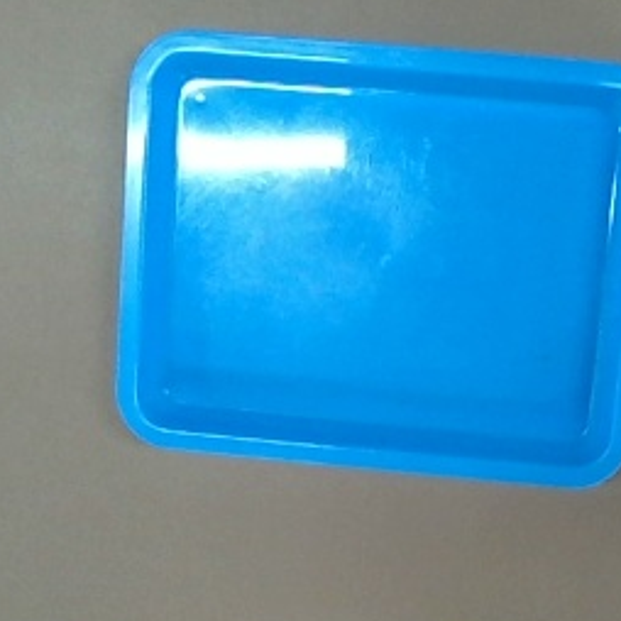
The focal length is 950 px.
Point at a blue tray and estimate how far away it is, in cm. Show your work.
Pixel: (392, 243)
Opposite edges: (370, 465), (404, 48)
Size in the image = √((404 - 370)² + (465 - 48)²) = 418 px
Actual size ≈ 26.0 cm
Depth = focal length × actual size / size in the image = 950 × 26.0 / 418 = 59.1 cm
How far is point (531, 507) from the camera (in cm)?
63.6
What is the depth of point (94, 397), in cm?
63.6
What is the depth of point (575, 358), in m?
0.621
